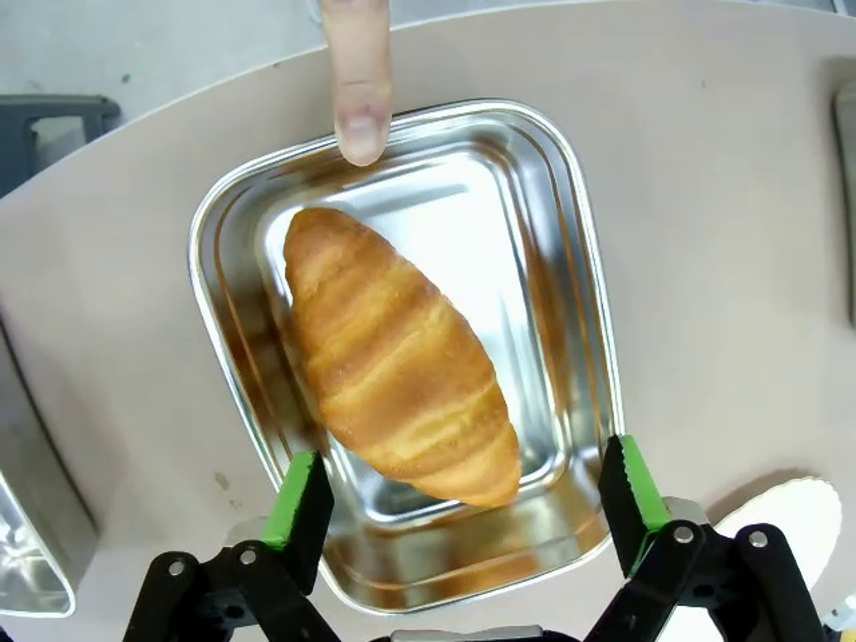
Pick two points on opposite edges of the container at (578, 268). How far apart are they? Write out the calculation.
Real size ≈ 13.0 cm
Edges: (241, 416), (608, 307)
Apparent size = sqrt((608 - 241)^2 + (416 - 307)^2) = 383 px
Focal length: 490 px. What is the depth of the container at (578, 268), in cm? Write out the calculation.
Distance = focal length * real size / apparent size = 490 * 13.0 / 383 = 16.6 cm
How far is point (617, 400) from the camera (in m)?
0.166
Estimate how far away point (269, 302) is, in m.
0.192
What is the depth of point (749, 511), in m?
0.248
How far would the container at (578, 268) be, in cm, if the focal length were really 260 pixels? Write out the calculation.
Distance = focal length * real size / apparent size = 260 * 13.0 / 383 = 8.8 cm
